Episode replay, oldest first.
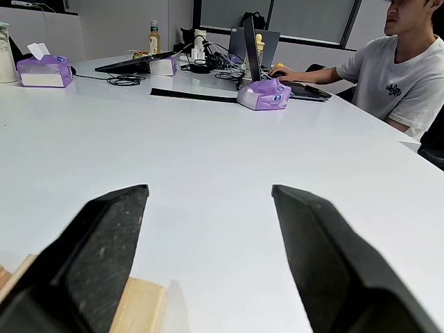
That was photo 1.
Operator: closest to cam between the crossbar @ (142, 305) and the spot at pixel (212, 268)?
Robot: crossbar @ (142, 305)
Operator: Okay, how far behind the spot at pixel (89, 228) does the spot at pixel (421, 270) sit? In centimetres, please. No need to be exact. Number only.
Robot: 12
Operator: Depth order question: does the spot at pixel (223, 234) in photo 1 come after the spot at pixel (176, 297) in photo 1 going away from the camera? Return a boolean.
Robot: True
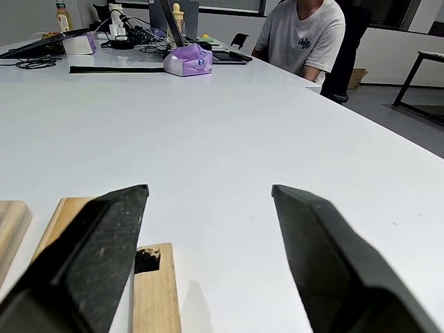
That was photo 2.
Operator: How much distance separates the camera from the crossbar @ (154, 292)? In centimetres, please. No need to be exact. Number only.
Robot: 12
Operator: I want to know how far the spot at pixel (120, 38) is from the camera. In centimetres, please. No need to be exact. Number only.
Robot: 94
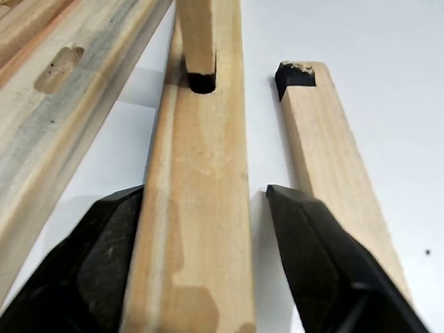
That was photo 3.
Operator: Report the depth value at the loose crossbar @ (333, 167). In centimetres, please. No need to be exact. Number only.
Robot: 10
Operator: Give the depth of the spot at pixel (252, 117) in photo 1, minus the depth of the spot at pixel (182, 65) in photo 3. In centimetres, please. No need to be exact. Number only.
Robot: 39
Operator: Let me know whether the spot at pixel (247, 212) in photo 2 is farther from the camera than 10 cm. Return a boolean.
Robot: True
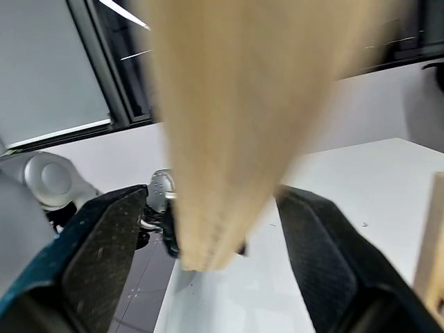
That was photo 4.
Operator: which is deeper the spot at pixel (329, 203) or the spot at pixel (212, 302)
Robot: spot at pixel (212, 302)
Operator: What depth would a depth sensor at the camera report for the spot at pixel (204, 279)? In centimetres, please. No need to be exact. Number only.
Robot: 40
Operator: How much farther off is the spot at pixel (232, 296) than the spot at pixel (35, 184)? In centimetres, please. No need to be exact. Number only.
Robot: 10
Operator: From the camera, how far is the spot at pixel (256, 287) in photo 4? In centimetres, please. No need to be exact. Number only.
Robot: 35
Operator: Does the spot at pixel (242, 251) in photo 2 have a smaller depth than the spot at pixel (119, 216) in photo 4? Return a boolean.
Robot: False
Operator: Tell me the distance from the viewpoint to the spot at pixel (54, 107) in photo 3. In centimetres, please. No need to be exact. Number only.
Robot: 10
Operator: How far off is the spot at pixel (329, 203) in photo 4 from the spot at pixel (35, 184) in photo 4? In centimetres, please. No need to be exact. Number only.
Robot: 31
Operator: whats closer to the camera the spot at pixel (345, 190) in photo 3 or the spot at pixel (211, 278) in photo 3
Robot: spot at pixel (211, 278) in photo 3
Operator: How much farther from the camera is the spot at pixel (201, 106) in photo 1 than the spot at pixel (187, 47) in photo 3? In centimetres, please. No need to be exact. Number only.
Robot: 44
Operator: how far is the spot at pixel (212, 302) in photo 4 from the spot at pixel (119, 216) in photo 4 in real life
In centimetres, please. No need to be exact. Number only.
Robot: 34
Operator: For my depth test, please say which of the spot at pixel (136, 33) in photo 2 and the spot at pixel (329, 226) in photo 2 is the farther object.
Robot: spot at pixel (136, 33) in photo 2
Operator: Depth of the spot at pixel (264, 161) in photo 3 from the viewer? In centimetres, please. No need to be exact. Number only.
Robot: 11
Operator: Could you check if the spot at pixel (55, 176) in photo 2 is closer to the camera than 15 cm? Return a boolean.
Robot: False
